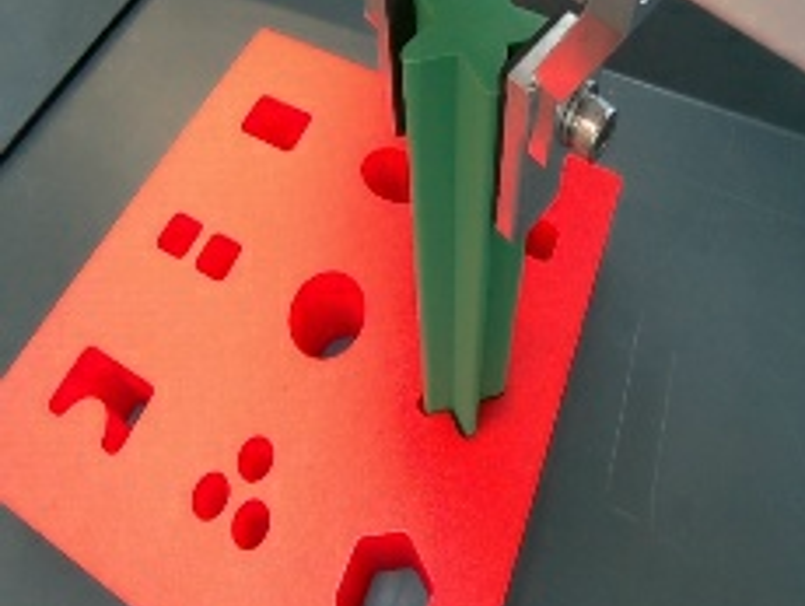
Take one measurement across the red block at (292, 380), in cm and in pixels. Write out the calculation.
Actual size: about 22.5 cm
Edge pixels: (73, 287), (533, 483)
Size in pixels = sqrt((533 - 73)^2 + (483 - 287)^2) = 500 px
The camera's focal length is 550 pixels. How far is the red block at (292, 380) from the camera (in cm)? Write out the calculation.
Depth = focal length * actual size / size in pixels = 550 * 22.5 / 500 = 24.8 cm
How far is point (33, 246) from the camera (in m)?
0.332
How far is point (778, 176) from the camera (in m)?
0.341
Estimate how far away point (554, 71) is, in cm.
11.0
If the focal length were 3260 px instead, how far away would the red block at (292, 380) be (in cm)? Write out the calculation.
Depth = focal length * actual size / size in pixels = 3260 * 22.5 / 500 = 146.7 cm
